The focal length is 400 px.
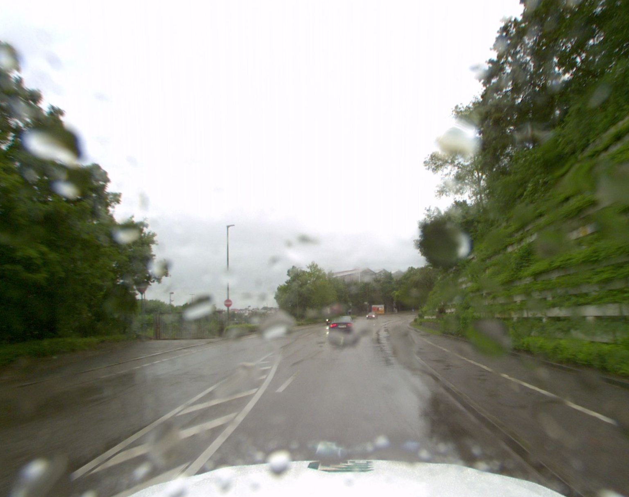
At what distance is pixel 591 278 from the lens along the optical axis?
9006mm

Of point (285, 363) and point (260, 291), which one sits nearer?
point (285, 363)

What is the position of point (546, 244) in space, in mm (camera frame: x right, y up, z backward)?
(7862, 98, -13238)

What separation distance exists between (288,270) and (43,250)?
164ft

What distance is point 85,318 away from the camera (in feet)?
54.9

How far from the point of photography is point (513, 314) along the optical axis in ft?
46.7

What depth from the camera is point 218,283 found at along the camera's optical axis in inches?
1181

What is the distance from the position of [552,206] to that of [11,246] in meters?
15.9

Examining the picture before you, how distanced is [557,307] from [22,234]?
48.9 ft

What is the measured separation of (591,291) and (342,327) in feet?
53.8

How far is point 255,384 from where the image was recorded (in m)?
7.97

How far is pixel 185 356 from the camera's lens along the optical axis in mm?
13930

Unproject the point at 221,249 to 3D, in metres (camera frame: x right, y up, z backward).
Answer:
(-6.85, -0.26, -30.32)

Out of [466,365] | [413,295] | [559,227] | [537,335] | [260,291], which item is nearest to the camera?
[466,365]

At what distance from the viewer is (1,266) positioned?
32.8 ft

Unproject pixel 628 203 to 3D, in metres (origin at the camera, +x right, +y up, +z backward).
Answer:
(7.22, 0.99, -9.01)

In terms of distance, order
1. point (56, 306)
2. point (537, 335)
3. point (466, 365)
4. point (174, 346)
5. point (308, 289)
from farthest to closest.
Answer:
point (308, 289)
point (174, 346)
point (56, 306)
point (537, 335)
point (466, 365)

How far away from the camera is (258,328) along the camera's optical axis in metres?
33.4

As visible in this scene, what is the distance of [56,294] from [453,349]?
13.1m

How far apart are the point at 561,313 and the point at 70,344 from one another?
15129mm

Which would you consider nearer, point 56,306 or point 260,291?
point 56,306

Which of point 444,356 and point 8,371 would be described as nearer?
point 8,371

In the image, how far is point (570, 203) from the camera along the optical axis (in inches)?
460
